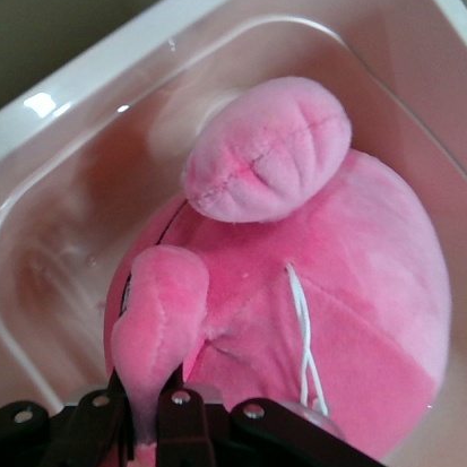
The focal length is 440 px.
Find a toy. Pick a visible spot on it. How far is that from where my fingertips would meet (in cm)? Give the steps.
Where the fingertips would meet: pixel (151, 364), depth: about 16.4 cm
Toy: pixel (288, 279), depth: about 17.0 cm
Ahead = object depth - fingertip depth = 17.0 - 16.4 = 0.6 cm
Right of the fingertips: about 5.3 cm
Down from the fingertips: about -3.1 cm
Distance = sqrt(ahead^2 + right^2 + down^2) = sqrt(0.6^2 + 5.3^2 + (-3.1)^2) = 6.2 cm
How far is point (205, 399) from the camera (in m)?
0.123
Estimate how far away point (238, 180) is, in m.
0.167
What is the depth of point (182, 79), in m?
0.267
